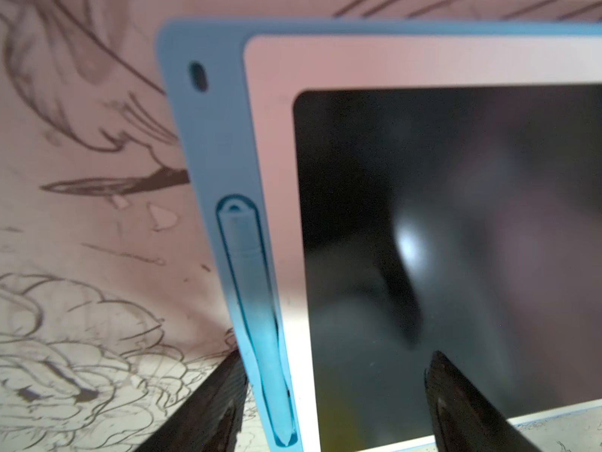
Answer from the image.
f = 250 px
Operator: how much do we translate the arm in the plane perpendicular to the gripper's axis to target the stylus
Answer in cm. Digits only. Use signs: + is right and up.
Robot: [-2, 6]
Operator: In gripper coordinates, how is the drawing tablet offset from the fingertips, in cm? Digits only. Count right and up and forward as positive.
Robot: [3, 7, 0]
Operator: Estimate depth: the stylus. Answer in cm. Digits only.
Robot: 6
